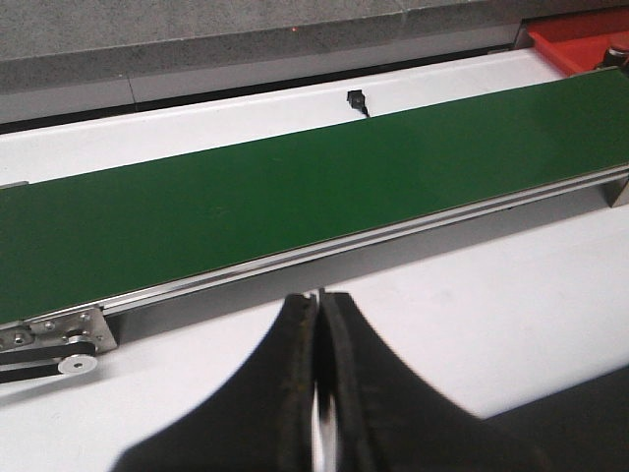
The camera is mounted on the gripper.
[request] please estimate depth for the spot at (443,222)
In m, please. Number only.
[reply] 0.456
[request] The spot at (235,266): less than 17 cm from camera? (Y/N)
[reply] N
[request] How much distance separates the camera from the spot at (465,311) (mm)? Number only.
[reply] 452
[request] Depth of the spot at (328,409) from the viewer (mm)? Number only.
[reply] 99
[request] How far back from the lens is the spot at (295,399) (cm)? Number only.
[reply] 7.2
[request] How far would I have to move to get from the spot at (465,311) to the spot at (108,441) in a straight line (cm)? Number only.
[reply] 31.9
